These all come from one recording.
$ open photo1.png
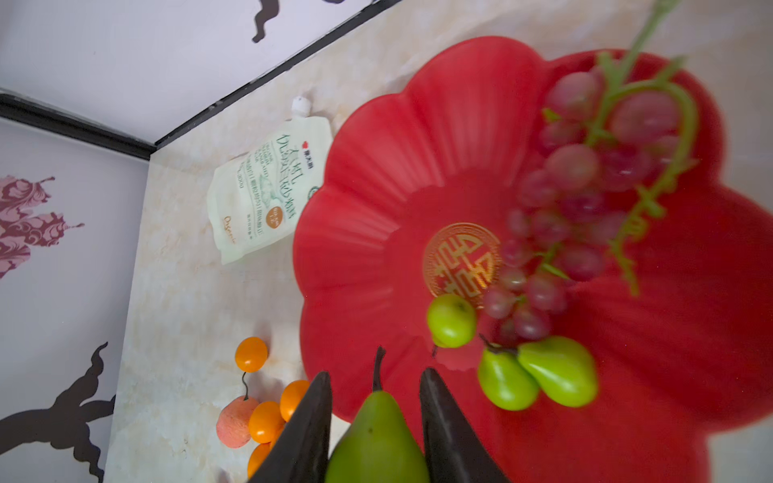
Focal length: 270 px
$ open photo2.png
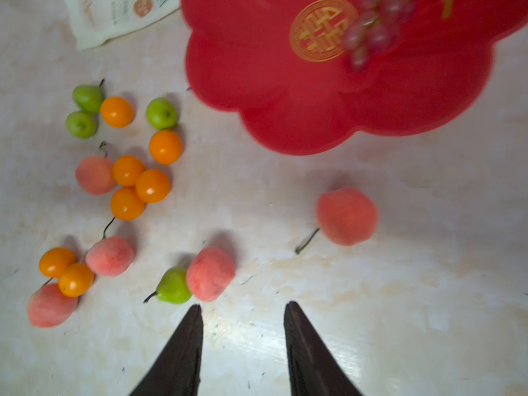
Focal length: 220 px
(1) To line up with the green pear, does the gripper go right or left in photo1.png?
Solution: Right.
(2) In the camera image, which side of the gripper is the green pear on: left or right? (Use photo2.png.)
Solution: Left.
